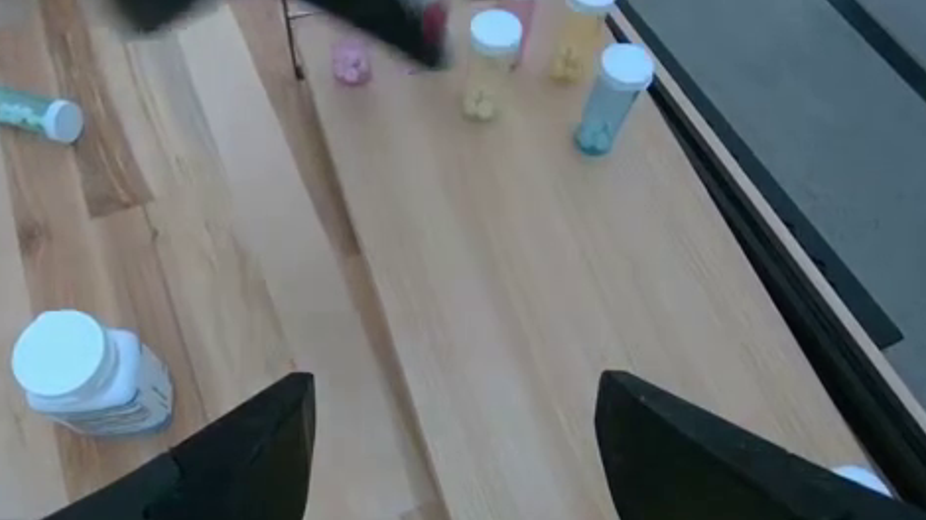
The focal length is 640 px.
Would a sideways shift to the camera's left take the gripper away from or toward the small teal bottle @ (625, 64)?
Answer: Away from
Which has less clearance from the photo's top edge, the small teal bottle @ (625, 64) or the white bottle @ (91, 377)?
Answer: The small teal bottle
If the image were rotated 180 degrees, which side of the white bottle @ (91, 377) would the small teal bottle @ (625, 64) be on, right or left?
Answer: Left
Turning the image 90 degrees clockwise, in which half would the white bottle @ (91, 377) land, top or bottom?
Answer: Top
